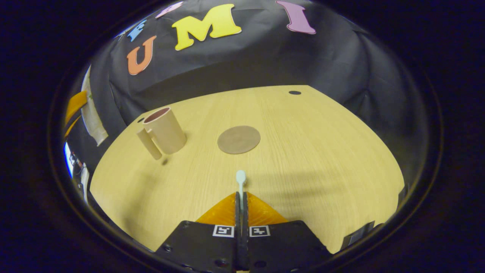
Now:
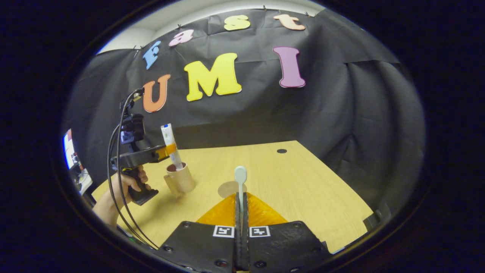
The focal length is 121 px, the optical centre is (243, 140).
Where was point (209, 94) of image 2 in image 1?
[202, 39]
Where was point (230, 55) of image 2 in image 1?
[226, 6]
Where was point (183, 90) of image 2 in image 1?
[171, 43]
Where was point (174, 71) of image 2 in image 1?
[161, 31]
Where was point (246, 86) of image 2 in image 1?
[246, 28]
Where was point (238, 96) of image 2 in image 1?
[237, 37]
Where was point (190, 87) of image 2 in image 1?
[179, 38]
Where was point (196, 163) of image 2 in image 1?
[188, 116]
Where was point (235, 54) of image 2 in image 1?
[231, 4]
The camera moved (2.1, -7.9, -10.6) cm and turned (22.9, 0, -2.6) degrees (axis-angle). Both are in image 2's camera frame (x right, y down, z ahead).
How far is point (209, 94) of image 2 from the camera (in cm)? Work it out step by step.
Same point in image 1: (202, 39)
Lens distortion: too large to triangulate
Depth by eye ≈ 65.7 cm
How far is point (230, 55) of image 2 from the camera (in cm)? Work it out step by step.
Same point in image 1: (226, 6)
Lens distortion: too large to triangulate
Depth by eye ≈ 55.9 cm
